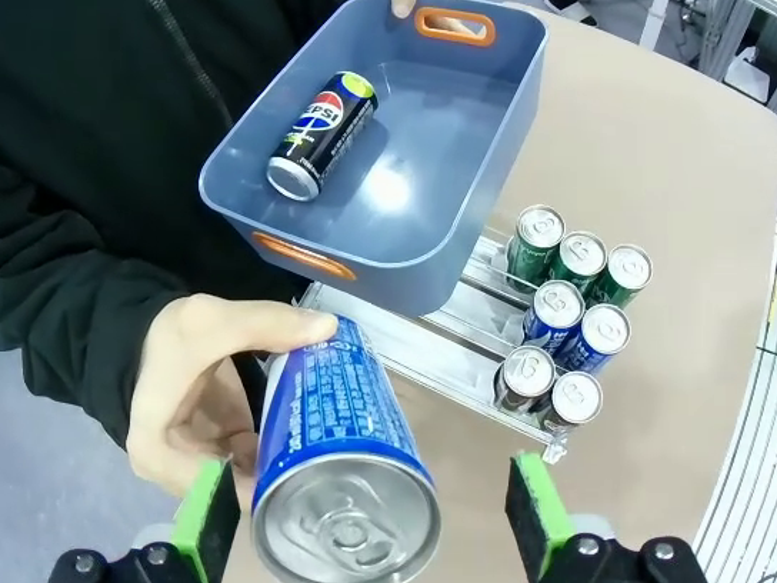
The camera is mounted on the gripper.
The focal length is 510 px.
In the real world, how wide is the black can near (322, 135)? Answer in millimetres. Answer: My estimate is 45 millimetres.
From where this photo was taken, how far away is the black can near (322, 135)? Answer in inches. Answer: Approximately 15.8 inches.
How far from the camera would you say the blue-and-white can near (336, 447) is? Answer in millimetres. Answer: About 144 millimetres.
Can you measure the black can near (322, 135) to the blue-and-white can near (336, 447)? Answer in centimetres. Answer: Around 31.6 centimetres.
